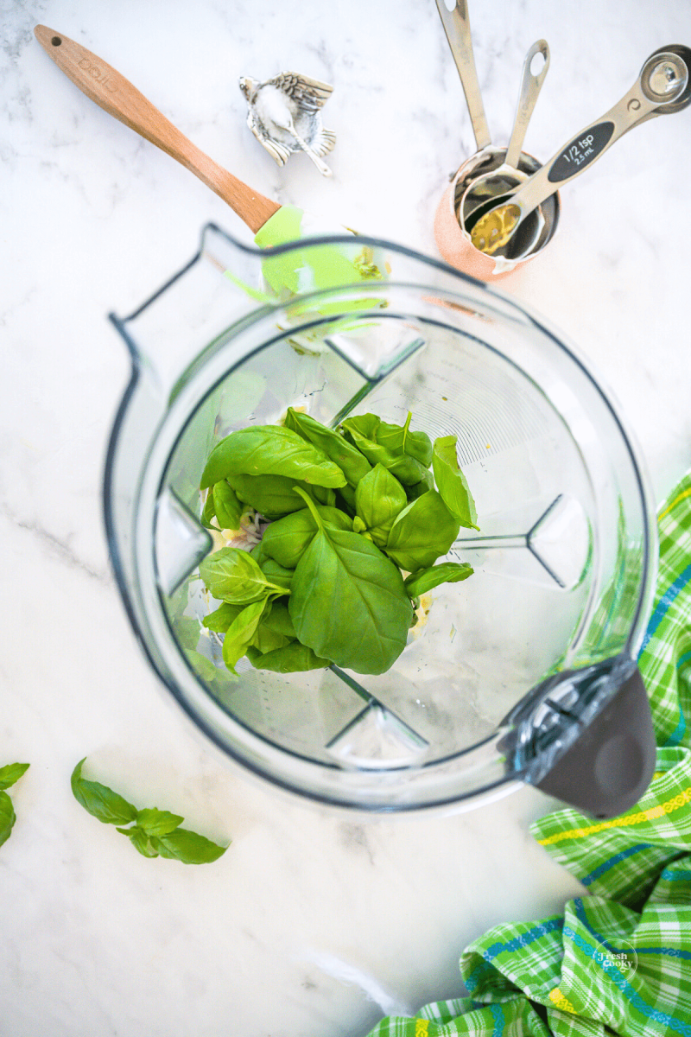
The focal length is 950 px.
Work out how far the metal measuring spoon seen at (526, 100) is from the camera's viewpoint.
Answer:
Estimated at 47.4 cm.
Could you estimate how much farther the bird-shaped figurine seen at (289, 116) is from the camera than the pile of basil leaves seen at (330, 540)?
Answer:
12.5 cm, approximately.
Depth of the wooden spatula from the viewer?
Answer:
Its depth is about 51.2 cm.
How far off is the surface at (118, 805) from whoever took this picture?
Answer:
Around 52.7 cm.
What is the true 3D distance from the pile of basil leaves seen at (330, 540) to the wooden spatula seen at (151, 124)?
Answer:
It comes to 27.0 cm.
